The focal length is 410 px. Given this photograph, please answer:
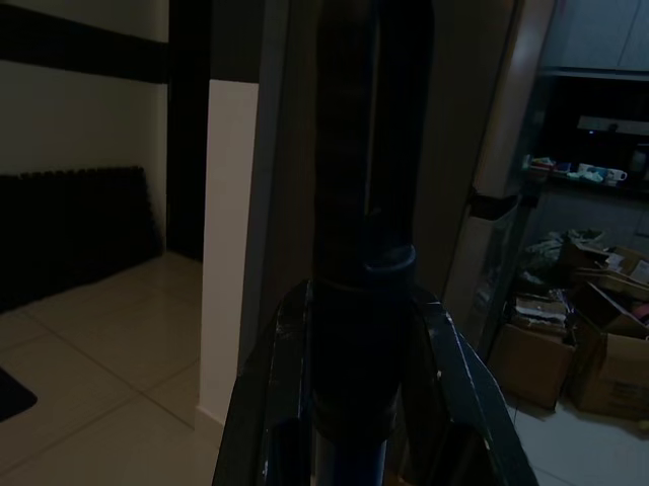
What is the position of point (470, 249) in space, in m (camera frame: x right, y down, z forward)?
(0.275, 0.012, 0.771)

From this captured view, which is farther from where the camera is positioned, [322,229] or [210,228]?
[210,228]

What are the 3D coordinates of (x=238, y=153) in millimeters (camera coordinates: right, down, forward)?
(-197, -205, 916)

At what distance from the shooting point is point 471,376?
7.0cm

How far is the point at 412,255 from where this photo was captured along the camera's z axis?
0.269 ft

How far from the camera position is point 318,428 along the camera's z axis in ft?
0.32

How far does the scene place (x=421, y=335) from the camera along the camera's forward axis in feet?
0.27

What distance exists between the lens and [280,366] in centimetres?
7.2

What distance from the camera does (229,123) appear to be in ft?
3.00

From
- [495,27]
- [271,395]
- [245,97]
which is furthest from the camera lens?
[245,97]

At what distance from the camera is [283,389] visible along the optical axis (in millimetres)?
68

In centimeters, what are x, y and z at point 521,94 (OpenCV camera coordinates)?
(33.4, -25.4, 68.7)

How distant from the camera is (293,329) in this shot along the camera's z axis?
8.1 centimetres

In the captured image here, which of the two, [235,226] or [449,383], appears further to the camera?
[235,226]

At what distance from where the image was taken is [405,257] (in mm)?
80

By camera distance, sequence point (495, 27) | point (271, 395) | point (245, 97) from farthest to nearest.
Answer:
point (245, 97) → point (495, 27) → point (271, 395)

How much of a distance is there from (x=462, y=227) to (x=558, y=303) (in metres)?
1.02

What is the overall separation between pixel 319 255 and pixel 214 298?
1007 millimetres

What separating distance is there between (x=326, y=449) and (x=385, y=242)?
0.06 meters

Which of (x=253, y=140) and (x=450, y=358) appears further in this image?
(x=253, y=140)

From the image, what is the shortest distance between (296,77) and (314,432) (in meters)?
0.90

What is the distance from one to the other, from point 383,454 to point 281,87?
0.91m

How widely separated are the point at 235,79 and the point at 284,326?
907mm
